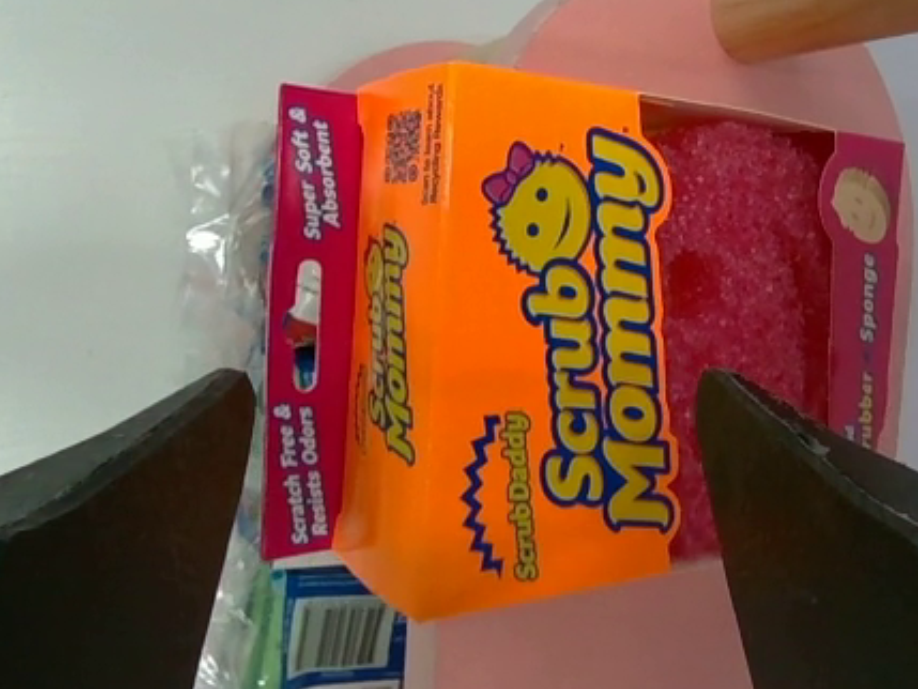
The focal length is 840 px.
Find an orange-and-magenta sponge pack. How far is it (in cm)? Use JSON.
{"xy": [542, 249], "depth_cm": 15.9}
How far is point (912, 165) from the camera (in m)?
0.482
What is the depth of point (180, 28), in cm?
34.1
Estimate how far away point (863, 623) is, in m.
0.085
